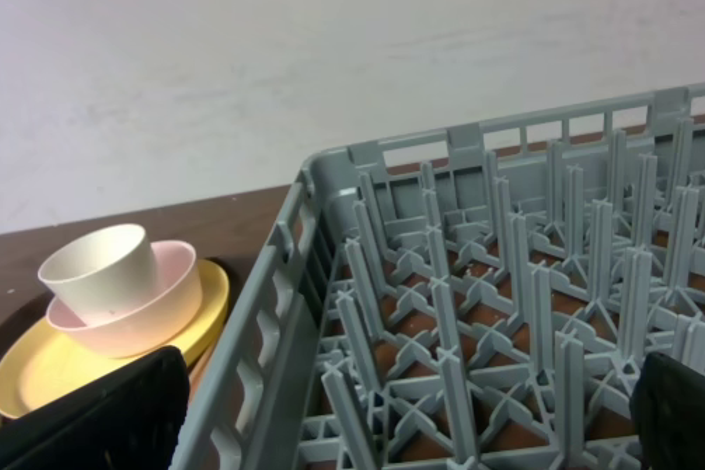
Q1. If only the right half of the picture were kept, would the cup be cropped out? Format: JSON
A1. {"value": "yes"}

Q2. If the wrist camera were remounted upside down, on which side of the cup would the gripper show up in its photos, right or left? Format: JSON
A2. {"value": "left"}

